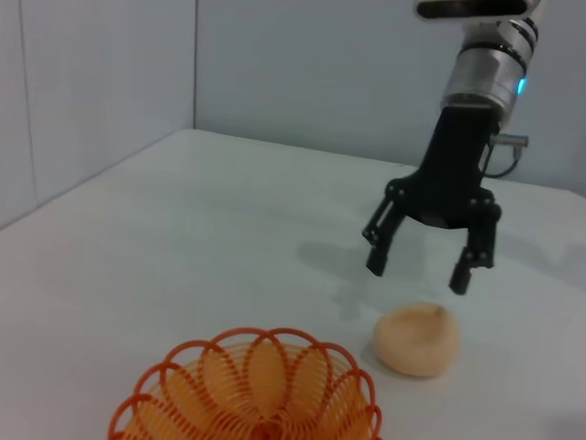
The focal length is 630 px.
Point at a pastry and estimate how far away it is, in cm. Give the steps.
Location: (415, 339)
Endpoints: (371, 340), (460, 340)
Span in pixels = 460 - 371 = 89 px
True span ≈ 6.3 cm
Depth = focal length * true span / span in pixels = 630 * 6.3 / 89 = 44.6 cm
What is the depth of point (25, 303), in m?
0.497
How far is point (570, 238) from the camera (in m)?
0.735
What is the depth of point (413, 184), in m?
0.483
